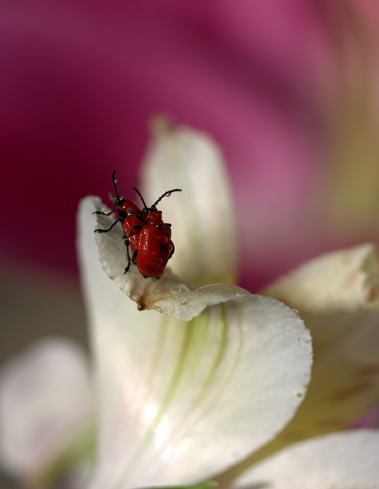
How far is the pair of mating beetles from me, looking through this camera?
Answer:
3.7 inches
